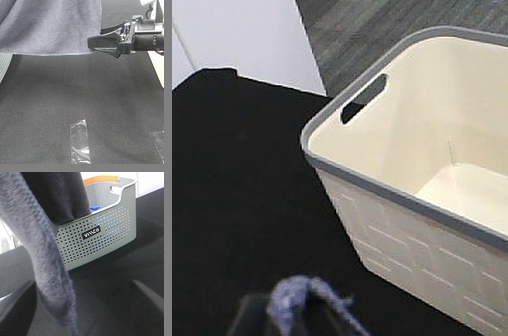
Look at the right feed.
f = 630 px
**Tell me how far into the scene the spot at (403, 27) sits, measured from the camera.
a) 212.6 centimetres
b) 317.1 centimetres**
a)

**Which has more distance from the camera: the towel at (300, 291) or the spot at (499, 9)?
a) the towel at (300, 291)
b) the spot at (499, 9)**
b)

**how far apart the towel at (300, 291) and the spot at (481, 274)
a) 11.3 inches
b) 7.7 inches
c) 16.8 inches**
c)

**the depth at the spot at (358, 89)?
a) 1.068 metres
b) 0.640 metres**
b)

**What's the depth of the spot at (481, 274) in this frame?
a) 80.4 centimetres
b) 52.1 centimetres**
b)

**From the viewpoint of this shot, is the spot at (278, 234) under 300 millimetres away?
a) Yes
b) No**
b)

